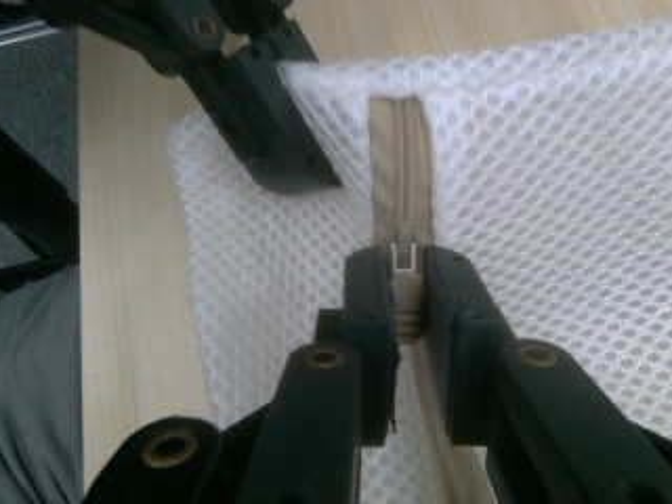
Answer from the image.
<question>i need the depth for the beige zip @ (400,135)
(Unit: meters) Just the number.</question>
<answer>0.110</answer>
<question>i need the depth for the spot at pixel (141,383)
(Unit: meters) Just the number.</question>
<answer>0.142</answer>
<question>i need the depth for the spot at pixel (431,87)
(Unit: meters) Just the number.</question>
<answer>0.109</answer>
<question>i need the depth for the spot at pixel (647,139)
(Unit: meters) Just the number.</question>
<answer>0.121</answer>
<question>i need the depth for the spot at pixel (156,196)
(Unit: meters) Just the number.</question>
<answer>0.160</answer>
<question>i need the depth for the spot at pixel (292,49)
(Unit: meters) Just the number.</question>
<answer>0.111</answer>
